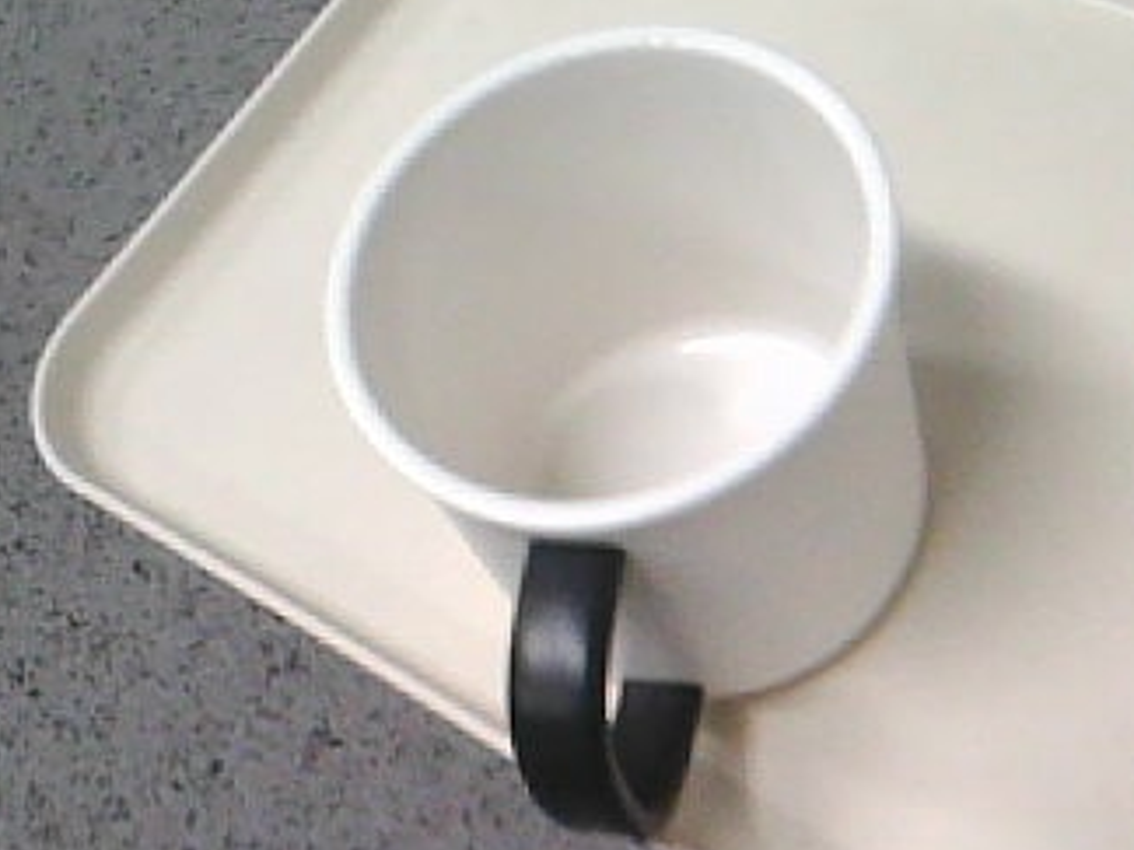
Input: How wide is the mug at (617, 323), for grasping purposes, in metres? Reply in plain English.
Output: Side to side, the width of the mug at (617, 323) is about 0.07 m.
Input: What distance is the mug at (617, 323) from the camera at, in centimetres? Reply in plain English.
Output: The mug at (617, 323) appears at a camera distance of 35 cm.
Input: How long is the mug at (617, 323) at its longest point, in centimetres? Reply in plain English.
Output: Judging from the image, the mug at (617, 323) is about 12 cm long.
